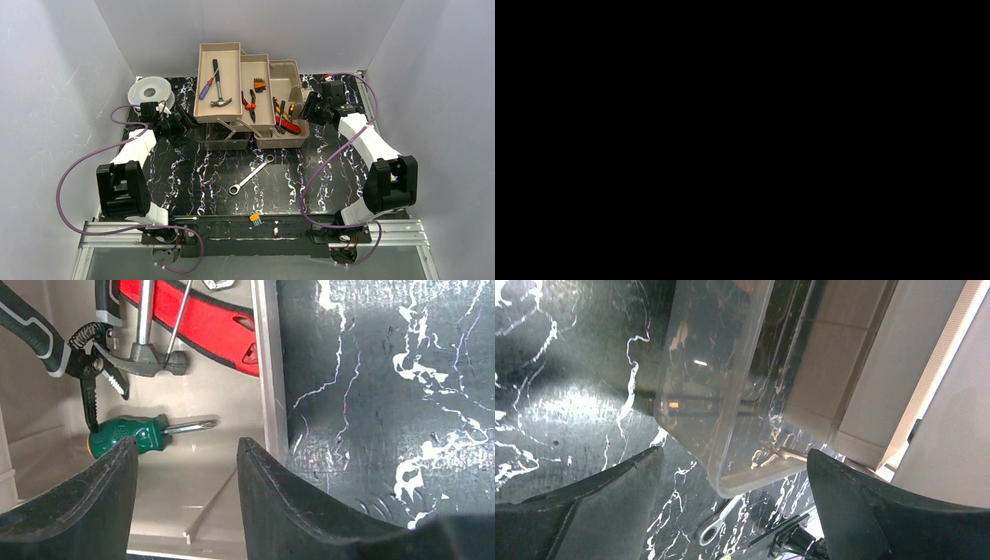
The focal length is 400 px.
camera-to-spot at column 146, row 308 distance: 26.0 centimetres
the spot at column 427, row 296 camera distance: 24.7 centimetres
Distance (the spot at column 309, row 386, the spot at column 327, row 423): 2.7 centimetres
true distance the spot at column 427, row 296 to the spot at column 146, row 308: 17.2 centimetres
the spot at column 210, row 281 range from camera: 26.3 centimetres
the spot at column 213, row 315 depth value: 25.5 centimetres
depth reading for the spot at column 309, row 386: 27.6 centimetres
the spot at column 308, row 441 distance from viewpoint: 28.5 centimetres
